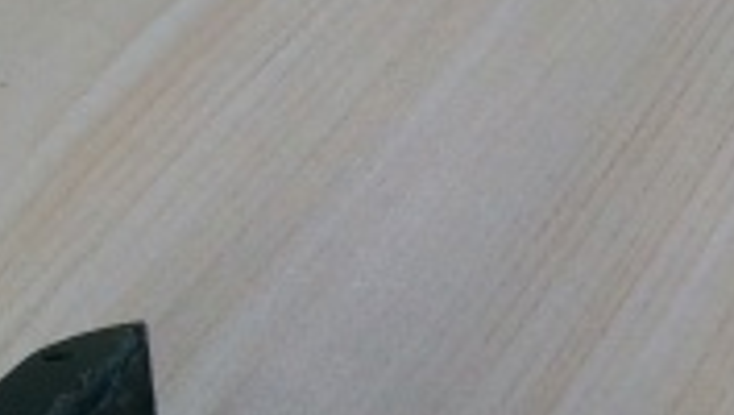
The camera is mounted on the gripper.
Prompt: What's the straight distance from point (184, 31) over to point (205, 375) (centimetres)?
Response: approx. 5.9 centimetres

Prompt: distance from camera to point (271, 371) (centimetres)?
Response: approx. 11.3 centimetres

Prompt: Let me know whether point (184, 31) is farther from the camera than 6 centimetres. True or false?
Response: true

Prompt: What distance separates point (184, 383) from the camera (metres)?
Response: approx. 0.112 metres

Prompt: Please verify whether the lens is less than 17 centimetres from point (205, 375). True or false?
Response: true

